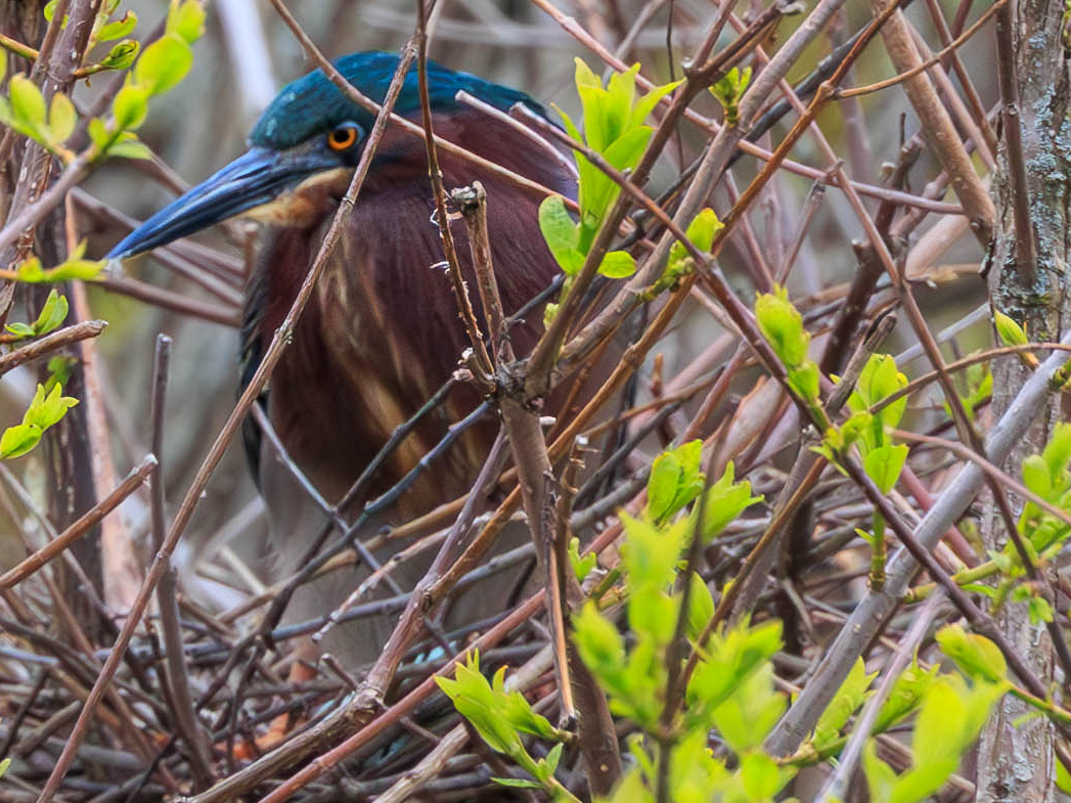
[INFO] the green heron seen at (x=374, y=279) camera distance: 0.578m
[INFO] the spot at (x=1031, y=250) camera distance: 0.421m
[INFO] the spot at (x=369, y=299) camera distance: 0.578m
[INFO] the spot at (x=350, y=304) camera distance: 0.582m
[INFO] the spot at (x=104, y=760) camera distance: 0.526m
